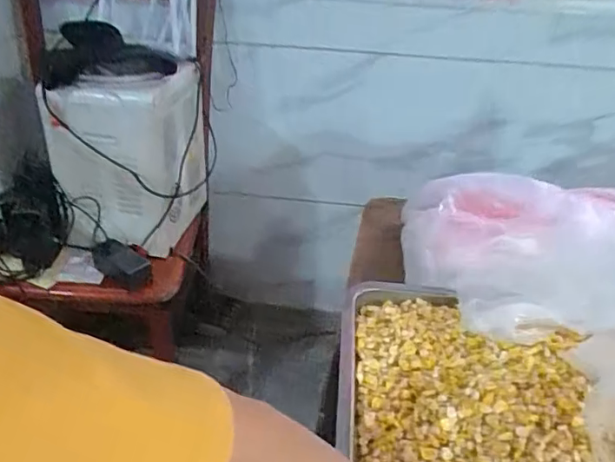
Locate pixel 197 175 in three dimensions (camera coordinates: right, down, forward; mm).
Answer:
(-239, -120, 1193)

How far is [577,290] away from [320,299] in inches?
42.25

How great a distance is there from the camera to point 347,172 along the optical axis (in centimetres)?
137.7

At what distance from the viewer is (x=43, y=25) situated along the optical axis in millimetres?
1157

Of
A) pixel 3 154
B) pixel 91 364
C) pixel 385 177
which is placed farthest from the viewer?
pixel 385 177

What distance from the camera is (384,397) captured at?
0.518 metres

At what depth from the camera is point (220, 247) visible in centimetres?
155.9

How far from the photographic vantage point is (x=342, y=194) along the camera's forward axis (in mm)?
1402

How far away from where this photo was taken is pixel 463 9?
46.16 inches

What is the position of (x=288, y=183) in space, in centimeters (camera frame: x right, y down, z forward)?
(-4.7, -11.8, 137.1)

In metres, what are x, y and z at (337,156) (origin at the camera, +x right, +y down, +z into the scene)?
(0.075, -0.185, 1.369)

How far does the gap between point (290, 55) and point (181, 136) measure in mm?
320

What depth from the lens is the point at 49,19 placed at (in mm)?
1145

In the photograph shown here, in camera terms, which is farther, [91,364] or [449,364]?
[449,364]

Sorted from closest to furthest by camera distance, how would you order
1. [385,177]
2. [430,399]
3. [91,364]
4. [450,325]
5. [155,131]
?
[91,364] → [430,399] → [450,325] → [155,131] → [385,177]

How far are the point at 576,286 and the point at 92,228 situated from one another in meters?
0.869

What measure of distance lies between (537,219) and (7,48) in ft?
3.686

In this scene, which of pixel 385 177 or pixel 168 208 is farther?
pixel 385 177

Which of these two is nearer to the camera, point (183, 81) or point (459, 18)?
point (183, 81)

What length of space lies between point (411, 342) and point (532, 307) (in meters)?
0.124

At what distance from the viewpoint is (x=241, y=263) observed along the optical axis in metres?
1.586

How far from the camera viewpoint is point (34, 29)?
45.82 inches

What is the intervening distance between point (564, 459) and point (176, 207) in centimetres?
85.7
